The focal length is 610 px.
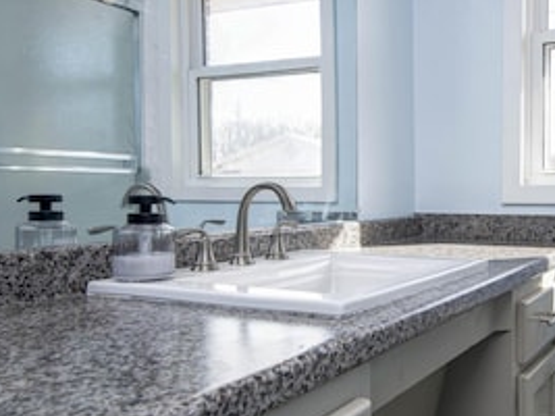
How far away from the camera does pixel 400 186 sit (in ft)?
6.94

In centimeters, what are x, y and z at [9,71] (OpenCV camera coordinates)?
(-41, -22, 110)

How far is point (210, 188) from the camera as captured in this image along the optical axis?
4.75 feet

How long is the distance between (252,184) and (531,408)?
2.78 feet

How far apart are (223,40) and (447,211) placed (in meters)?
1.04

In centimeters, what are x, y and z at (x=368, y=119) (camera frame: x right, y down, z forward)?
(30, -28, 194)

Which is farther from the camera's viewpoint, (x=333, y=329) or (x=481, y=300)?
(x=481, y=300)

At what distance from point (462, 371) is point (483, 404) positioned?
0.09 metres

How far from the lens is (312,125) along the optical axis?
5.78 ft

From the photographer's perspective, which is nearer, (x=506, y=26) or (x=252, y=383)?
(x=252, y=383)

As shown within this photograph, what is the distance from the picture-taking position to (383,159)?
2.02 meters

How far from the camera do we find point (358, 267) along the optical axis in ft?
4.93

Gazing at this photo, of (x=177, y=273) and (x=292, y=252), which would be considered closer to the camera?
(x=177, y=273)

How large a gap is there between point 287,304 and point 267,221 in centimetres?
73

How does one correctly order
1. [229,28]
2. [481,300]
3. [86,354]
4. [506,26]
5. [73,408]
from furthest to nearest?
1. [506,26]
2. [229,28]
3. [481,300]
4. [86,354]
5. [73,408]

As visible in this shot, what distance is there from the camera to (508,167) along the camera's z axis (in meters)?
1.96

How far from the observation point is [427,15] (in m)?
2.16

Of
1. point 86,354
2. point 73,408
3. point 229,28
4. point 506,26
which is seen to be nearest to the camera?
point 73,408

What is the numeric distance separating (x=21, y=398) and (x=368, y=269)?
1.00 meters

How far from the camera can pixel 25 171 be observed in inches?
44.5

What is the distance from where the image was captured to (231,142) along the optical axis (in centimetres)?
151

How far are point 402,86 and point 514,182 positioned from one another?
520 mm

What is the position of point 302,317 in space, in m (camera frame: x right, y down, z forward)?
(0.04, 0.15, 0.88)
